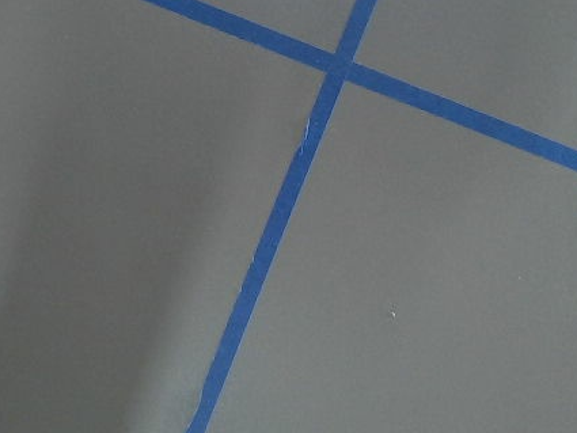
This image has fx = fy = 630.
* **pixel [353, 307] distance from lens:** 0.332 m
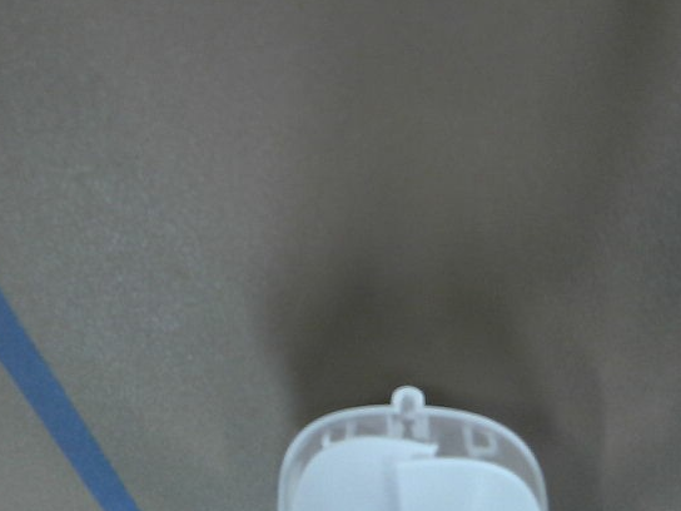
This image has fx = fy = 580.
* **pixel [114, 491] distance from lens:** 0.160 m
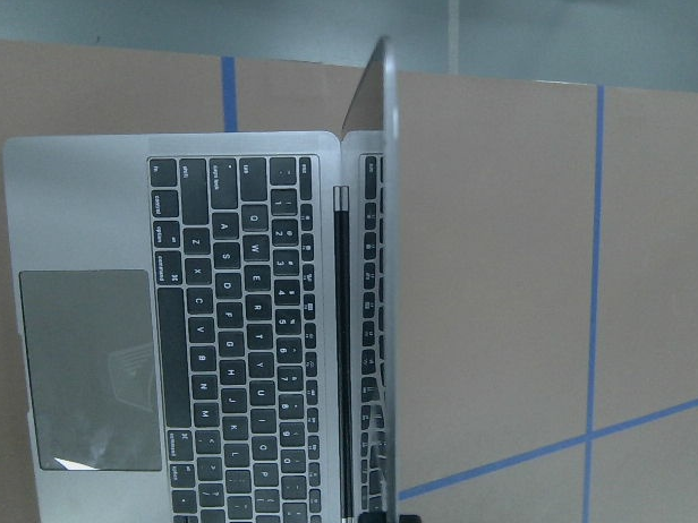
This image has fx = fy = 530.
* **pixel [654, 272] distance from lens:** 0.601 m
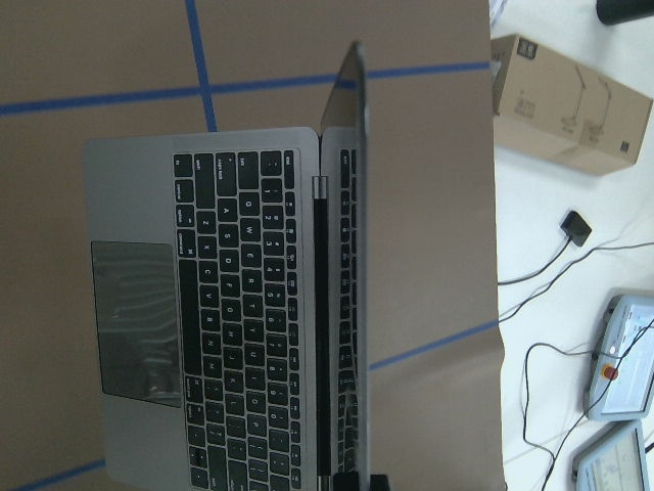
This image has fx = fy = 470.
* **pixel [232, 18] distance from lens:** 0.501 m
